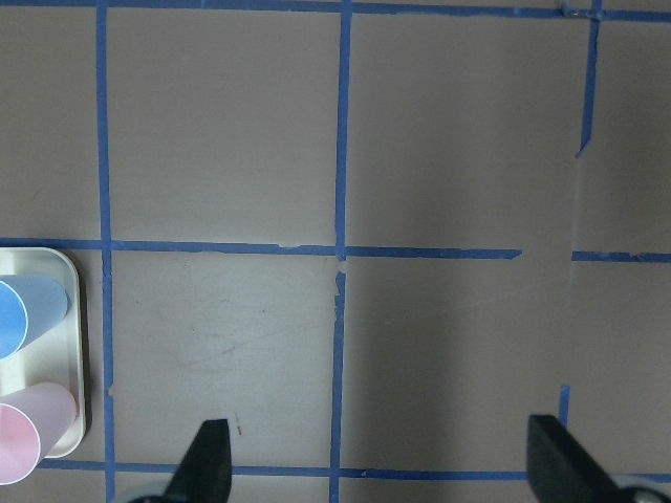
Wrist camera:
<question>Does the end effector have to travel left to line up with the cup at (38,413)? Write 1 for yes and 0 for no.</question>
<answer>1</answer>
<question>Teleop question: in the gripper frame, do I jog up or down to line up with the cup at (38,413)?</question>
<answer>down</answer>
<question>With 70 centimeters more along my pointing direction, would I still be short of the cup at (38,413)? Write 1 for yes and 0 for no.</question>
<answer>0</answer>
